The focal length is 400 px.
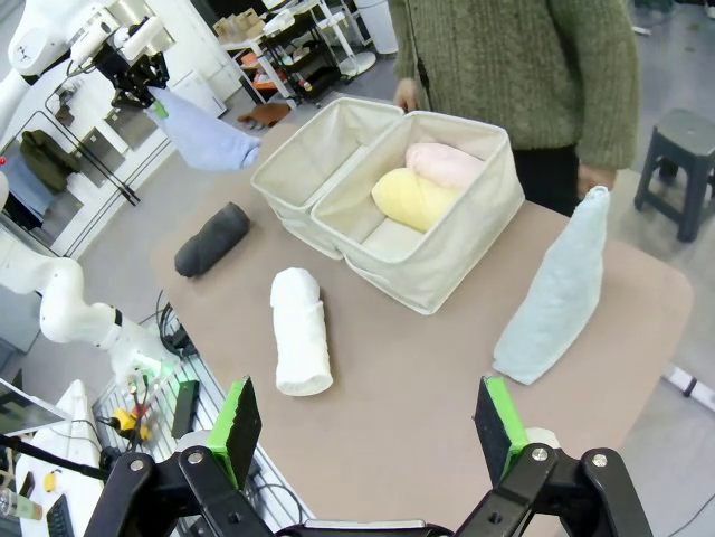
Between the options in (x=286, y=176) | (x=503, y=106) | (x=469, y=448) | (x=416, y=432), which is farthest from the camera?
(x=286, y=176)

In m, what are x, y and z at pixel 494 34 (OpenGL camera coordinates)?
(0.214, 0.384, -0.532)

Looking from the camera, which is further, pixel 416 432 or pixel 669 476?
pixel 669 476

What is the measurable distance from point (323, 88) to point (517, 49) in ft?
9.26

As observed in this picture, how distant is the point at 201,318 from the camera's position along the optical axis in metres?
0.85

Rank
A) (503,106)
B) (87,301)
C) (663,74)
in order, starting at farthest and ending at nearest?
(87,301) → (663,74) → (503,106)

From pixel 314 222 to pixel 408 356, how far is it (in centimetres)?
25.0

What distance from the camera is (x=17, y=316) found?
10.849 feet

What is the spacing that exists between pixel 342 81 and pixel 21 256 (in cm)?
298.4

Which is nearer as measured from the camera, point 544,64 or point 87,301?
point 544,64

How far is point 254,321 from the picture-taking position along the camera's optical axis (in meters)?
0.77

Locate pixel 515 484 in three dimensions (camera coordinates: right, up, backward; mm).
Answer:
(37, -48, -82)

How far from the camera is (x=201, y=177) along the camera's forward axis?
10.825ft

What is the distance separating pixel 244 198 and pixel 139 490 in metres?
1.02

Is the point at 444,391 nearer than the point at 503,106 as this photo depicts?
Yes

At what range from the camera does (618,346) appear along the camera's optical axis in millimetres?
460

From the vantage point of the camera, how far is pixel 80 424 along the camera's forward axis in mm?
954

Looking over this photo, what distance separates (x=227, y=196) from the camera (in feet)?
3.55

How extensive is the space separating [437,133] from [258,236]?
46.1cm

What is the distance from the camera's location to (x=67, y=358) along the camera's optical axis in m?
2.93

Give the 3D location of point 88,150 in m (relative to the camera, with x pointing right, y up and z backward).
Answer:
(-2.875, 1.372, -3.510)

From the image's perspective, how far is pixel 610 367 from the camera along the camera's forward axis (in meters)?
0.45

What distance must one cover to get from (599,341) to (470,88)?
461mm
